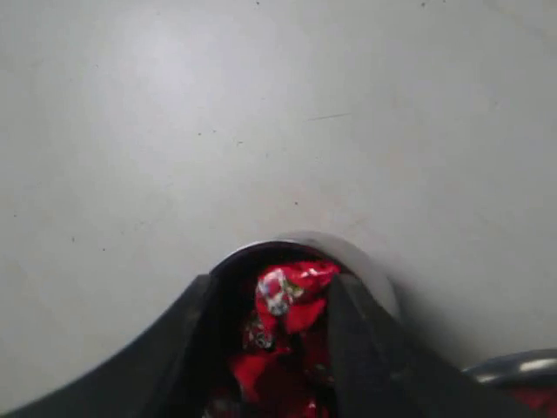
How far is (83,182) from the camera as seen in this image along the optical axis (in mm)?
256

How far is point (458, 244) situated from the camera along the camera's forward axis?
194mm

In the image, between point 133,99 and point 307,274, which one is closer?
point 307,274

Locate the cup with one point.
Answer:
(365,266)

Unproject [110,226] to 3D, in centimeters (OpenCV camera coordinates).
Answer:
(-9.5, 2.0, 24.6)

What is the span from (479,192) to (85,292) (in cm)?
21.3

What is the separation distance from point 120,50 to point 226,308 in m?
0.18

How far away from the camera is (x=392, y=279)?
19.9 centimetres

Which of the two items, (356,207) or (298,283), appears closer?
(298,283)

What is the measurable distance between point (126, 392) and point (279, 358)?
8.6 cm

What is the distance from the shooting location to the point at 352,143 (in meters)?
0.21

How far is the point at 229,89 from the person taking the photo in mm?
237

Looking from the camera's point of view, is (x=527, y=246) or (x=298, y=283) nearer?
(x=298, y=283)

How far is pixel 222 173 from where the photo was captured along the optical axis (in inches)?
9.11

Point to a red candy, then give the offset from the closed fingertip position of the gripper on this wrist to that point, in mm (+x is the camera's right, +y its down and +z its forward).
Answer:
[291, 292], offset (5, 1, 19)

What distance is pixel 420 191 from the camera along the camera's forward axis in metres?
0.20

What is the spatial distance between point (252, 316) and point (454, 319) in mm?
97

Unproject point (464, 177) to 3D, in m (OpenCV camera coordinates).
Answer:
(0.085, -0.006, 0.197)

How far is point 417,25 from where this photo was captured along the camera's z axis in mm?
213
